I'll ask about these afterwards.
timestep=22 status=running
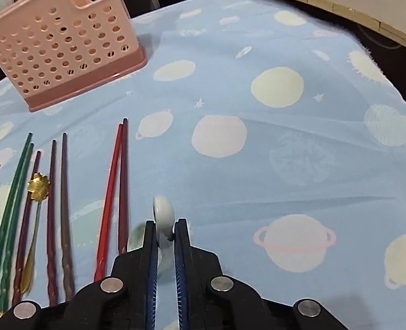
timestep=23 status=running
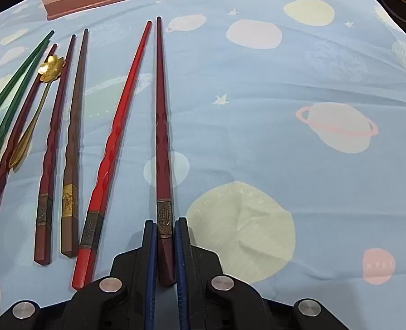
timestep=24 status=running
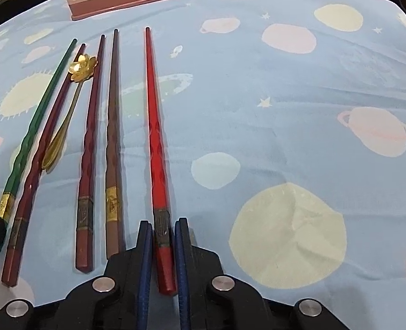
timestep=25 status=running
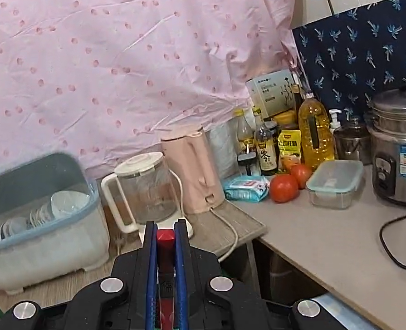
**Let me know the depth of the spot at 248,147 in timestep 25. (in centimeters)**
About 103.9 cm.

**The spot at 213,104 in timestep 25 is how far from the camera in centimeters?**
Approximately 100.6 cm.

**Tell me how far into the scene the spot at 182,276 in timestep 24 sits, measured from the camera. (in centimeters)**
Looks like 8.2 cm.

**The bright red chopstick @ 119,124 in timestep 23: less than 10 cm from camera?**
no

